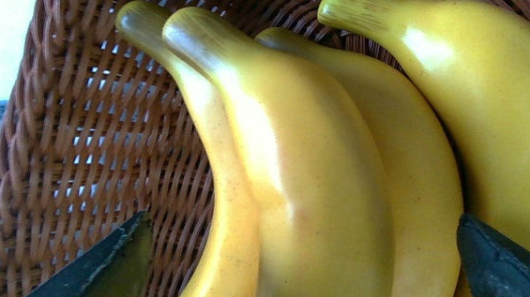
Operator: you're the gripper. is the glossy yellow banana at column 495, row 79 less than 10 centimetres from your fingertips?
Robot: yes
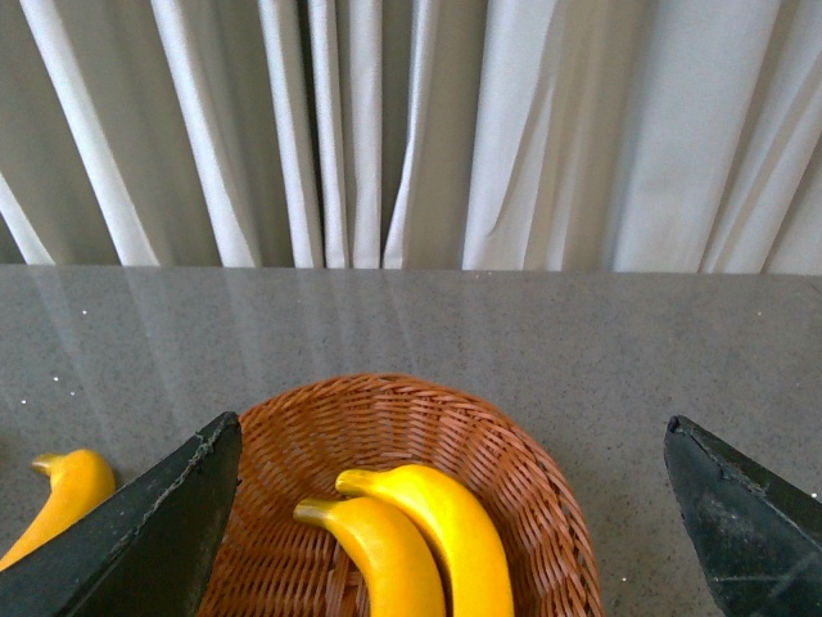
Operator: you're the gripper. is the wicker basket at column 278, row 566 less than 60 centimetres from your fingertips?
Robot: yes
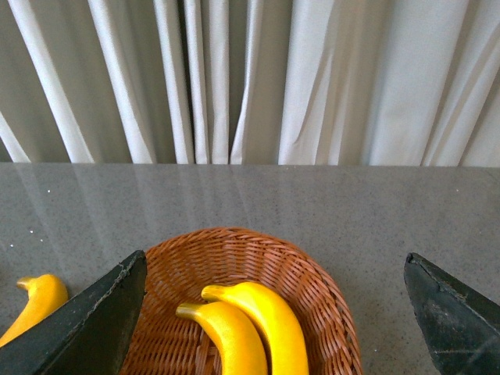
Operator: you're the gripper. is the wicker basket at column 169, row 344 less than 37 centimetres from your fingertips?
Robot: yes
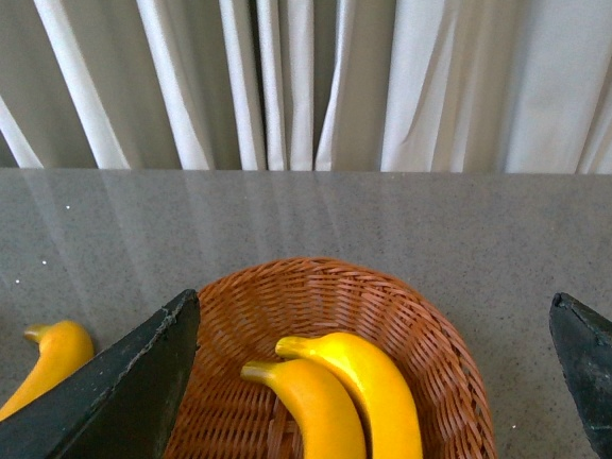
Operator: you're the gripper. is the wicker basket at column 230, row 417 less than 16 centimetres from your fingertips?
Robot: no
